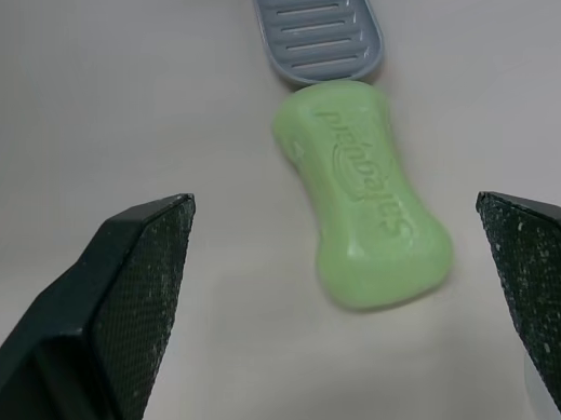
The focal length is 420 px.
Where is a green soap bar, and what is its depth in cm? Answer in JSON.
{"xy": [385, 251], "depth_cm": 14.3}
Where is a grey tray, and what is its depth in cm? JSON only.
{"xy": [318, 22], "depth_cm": 21.5}
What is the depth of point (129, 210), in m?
0.084
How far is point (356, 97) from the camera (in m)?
0.169
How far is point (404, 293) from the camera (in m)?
0.144
